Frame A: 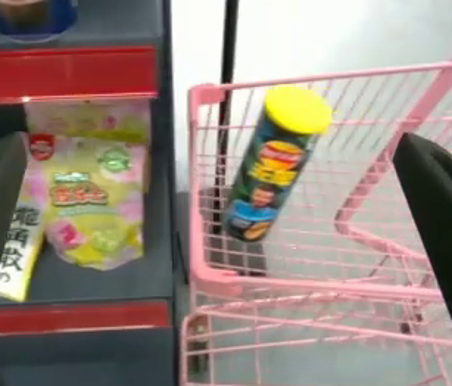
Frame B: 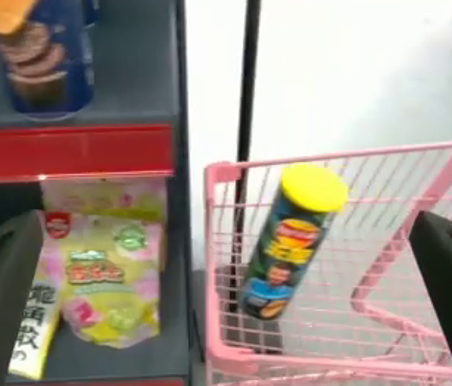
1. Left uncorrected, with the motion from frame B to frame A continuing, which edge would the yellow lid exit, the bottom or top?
top
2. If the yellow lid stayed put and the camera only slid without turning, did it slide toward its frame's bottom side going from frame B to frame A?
yes
